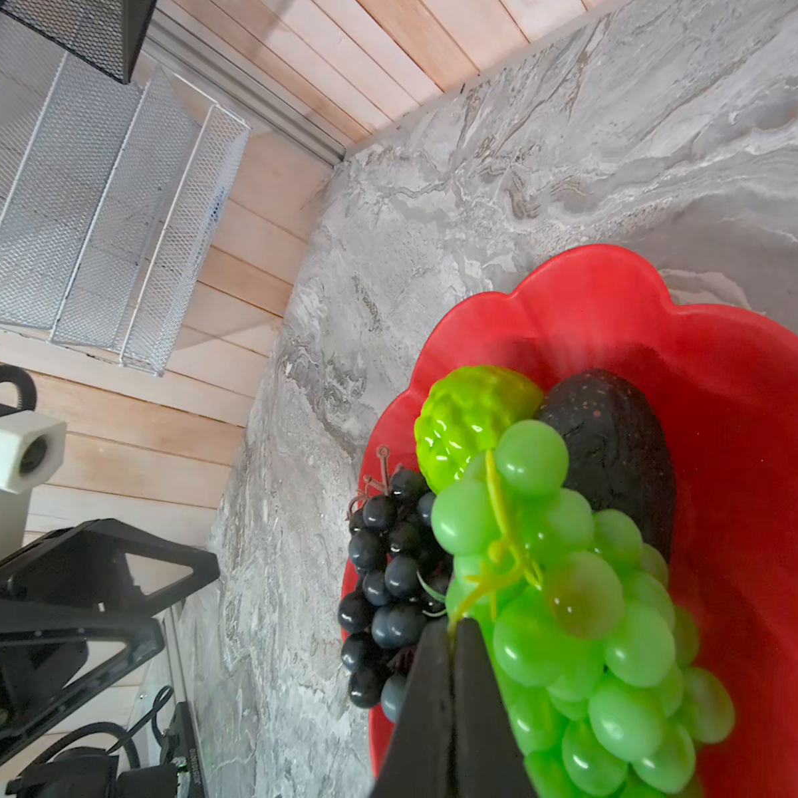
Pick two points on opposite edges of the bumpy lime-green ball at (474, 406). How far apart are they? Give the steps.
Physical span ≈ 6.2 cm
Edges: (417, 455), (516, 372)
Span in pixels = √((516 - 417)² + (455 - 372)²) = 129 px
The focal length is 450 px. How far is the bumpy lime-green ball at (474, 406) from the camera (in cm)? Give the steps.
Distance = focal length × physical span / span in pixels = 450 × 6.2 / 129 = 21.6 cm
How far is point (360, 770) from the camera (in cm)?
29.3
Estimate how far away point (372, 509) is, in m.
0.235
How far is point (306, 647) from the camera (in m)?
0.383
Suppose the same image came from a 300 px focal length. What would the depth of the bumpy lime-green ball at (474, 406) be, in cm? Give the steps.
Distance = focal length × physical span / span in pixels = 300 × 6.2 / 129 = 14.4 cm
